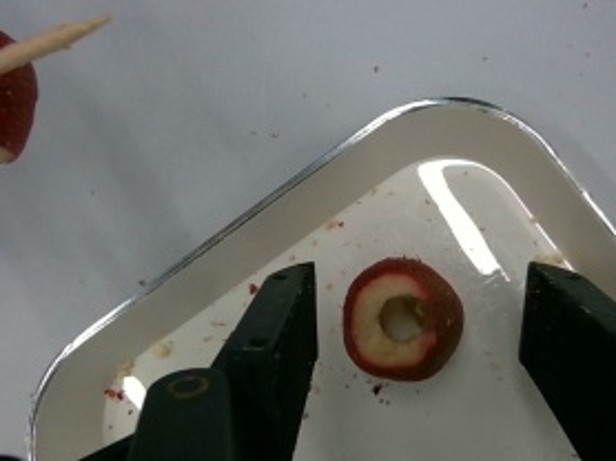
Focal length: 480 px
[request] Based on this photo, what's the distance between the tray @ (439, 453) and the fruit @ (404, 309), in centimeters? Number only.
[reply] 4
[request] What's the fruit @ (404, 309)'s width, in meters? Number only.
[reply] 0.03
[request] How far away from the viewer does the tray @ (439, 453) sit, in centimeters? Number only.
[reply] 12
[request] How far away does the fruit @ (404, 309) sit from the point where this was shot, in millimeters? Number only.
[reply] 110
